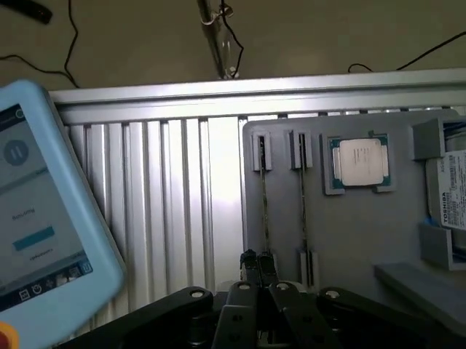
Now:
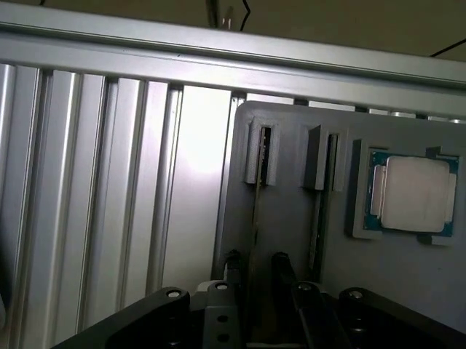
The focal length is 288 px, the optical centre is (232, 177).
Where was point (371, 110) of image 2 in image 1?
[329, 113]
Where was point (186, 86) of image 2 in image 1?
[209, 118]
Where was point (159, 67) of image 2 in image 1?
[191, 110]
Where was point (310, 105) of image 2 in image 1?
[289, 116]
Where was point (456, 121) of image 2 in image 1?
[387, 110]
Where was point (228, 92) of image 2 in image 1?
[236, 117]
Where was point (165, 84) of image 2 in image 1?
[196, 119]
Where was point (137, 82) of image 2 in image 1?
[179, 121]
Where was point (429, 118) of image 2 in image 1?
[369, 112]
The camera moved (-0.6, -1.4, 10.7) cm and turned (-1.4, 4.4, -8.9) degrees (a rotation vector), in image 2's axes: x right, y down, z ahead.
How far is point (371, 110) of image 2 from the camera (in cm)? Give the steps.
Match in image 1: (329, 113)
Lens distortion: small
Corrected for the turn = (329, 113) rotated by (1.4, -4.4, 8.9) degrees = (314, 121)
Shift in x = 314 - 371 = -57 px
Pixels from centre = 314 - 232 = 82 px
Depth = (focal length × move right - pixels from centre × move ahead) / shift = (288 × (-0.6) - 82 × 10.7) / (-57) = (-172.8 - 877.4) / (-57) = -1050.2 / (-57) = 18.4 cm
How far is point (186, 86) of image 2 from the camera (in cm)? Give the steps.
Match in image 1: (209, 118)
Lens distortion: small
Corrected for the turn = (209, 118) rotated by (1.4, -4.4, 8.9) degrees = (197, 106)
Shift in y = 106 - 86 = 20 px
Pixels from centre = 106 - 177 = -71 px
Depth = (focal length × move down - pixels from centre × move ahead) / shift = (288 × (-1.4) - (-71) × 10.7) / 20 = (-403.2 - (-759.7)) / 20 = 356.5 / 20 = 17.8 cm
